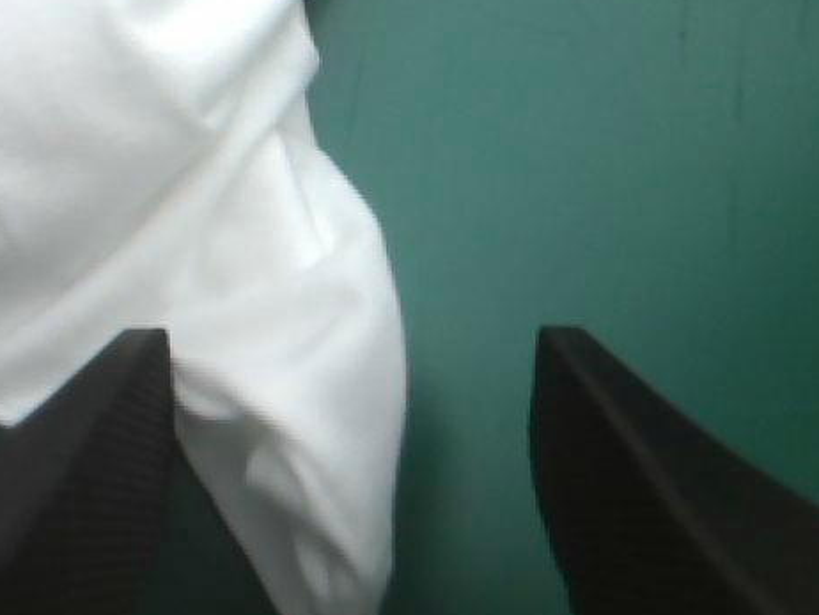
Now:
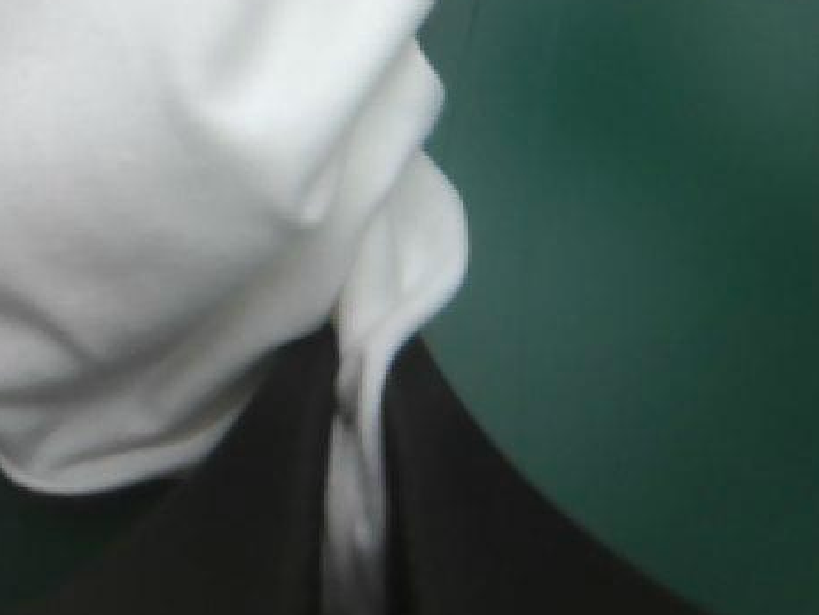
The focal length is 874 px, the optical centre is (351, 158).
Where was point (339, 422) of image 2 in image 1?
moved
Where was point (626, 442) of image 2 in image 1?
[509, 328]
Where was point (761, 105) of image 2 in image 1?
[630, 58]
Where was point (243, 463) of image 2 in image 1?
on the gripper
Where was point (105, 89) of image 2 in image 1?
[65, 13]
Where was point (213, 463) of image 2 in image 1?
on the gripper
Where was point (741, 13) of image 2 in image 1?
out of view
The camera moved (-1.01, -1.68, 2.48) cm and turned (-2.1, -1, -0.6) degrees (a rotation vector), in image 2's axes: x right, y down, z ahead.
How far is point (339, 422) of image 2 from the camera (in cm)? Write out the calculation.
Same point in image 1: it moved, so can't triangulate
Depth ≈ 9.9 cm
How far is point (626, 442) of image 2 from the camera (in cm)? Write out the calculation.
Same point in image 1: (509, 328)
Lens distortion: small
Corrected for the turn = (509, 328) rotated by (2.1, 1, 0.6) degrees = (522, 297)
Parallax in y = 297 − 442 = -145 px
Pixels from centre = 297 − 158 = 139 px
Depth = (focal length × move down − pixels from centre × move ahead) ÷ parallax = (874 × (-1.68) − 139 × 2.48) ÷ (-145) = (-1468.32 − 344.72) ÷ (-145) = -1813.04 ÷ (-145) = 12.5 cm
